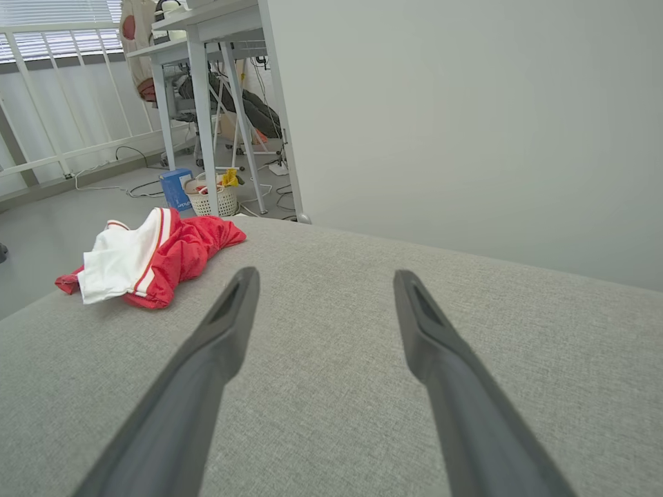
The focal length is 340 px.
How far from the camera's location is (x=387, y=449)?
0.660 feet

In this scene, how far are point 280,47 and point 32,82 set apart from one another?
8.505 ft

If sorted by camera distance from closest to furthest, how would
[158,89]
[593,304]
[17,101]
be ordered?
[593,304]
[158,89]
[17,101]

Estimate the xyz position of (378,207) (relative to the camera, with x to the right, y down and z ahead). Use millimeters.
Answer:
(97, -86, 715)

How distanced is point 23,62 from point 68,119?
17.47 inches

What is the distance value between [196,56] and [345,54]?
68.6 centimetres

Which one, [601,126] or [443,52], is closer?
[601,126]

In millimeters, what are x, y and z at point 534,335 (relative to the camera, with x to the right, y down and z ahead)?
(156, 67, 268)

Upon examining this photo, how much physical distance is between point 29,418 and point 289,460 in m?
0.228

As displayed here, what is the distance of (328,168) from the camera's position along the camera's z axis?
2.476 feet

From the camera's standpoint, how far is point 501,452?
0.058 metres

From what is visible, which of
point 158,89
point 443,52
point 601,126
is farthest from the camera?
point 158,89

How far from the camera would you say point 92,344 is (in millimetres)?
323

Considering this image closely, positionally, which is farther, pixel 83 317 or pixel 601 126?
pixel 601 126

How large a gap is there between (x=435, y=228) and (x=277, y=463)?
531 millimetres

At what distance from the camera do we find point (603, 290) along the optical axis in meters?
0.324

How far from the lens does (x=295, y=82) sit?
701 mm

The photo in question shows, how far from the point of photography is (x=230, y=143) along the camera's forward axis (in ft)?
9.692

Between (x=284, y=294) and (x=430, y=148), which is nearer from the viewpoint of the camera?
(x=284, y=294)

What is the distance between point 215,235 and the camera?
451 mm

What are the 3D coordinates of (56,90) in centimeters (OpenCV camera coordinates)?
(-201.4, -116.1, 231.4)

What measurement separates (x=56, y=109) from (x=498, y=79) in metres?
3.053

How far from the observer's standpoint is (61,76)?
2.308 meters
